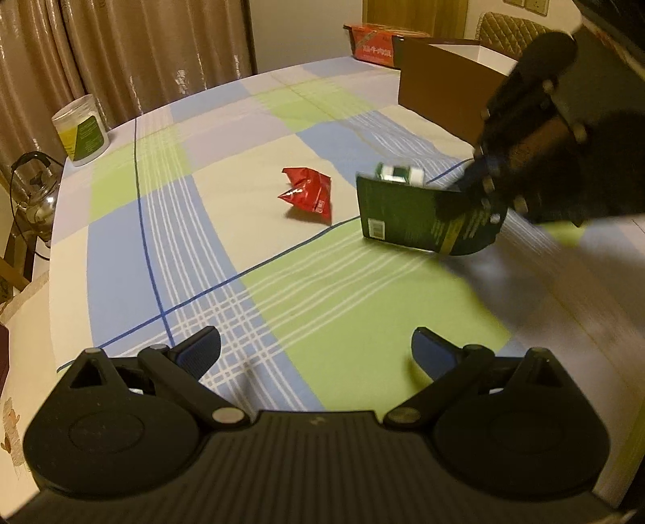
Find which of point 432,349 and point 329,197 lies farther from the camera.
point 329,197

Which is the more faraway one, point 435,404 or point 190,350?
point 190,350

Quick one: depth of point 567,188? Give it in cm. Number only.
9.7

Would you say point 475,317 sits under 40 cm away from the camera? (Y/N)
Y

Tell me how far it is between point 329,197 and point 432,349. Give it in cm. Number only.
18.9

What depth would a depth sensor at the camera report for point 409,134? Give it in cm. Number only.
37.1

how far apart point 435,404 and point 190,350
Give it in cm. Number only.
9.0

